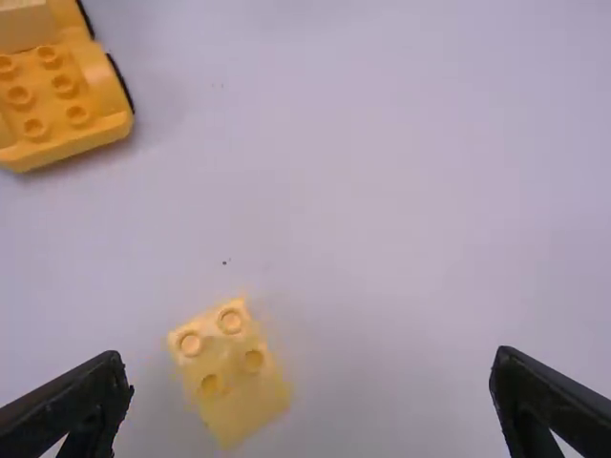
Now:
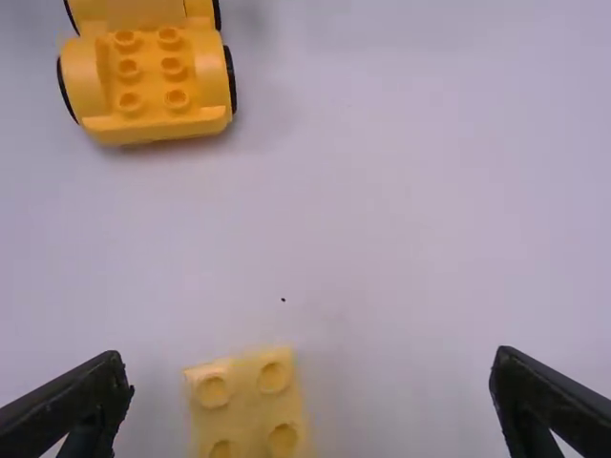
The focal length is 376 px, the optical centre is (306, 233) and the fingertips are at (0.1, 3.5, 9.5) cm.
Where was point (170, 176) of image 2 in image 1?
[92, 185]
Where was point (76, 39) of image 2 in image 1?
out of view
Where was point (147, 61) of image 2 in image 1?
[35, 84]
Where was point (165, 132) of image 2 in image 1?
[76, 147]
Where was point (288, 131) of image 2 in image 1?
[186, 117]
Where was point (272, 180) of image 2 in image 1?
[185, 165]
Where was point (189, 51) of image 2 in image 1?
[74, 66]
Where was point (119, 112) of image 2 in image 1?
[26, 139]
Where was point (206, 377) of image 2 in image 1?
[181, 335]
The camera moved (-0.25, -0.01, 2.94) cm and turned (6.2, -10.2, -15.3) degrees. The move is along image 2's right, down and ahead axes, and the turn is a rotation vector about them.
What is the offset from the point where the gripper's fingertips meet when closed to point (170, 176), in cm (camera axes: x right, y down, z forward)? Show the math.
Same point in image 1: (92, 185)
Lens distortion: small
Without the rotation = (92, 185) rotated by (-6.2, 10.2, 15.3) degrees = (188, 186)
Parallax in x = 188 - 170 = 18 px
Pixels from centre = 188 - 306 = -118 px
Depth = (focal length · move right - pixels from centre · move ahead) / parallax = (376 · (-0.25) - (-118) · 2.94) / 18 = (-94 - (-346.92)) / 18 = 252.92 / 18 = 14.1 cm
Right of the camera = (x - centre x) · depth / focal length = (170 - 306) · 14.1 / 376 = -5.1 cm
Down from the camera = (y - centre y) · depth / focal length = (176 - 233) · 14.1 / 376 = -2.1 cm
From the fingertips = (right, down, depth) - fingertips = (-5.1, -2.1, 14.1) - (0.1, 3.5, 9.5) = (-5.2, -5.6, 4.6) cm
Would closing now pinch that exact spot? no
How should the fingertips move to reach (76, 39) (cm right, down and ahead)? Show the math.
Same point in image 1: out of view, so can't triangulate
Depth by eye ≈ 13.1 cm
Right of the camera ≈ -8.1 cm
Down from the camera ≈ -6.9 cm
From the fingertips = (right, down, depth) - fingertips = (-8.1, -6.9, 13.1) - (0.1, 3.5, 9.5) = (-8.2, -10.4, 3.6) cm
Would closing now pinch that exact spot? no
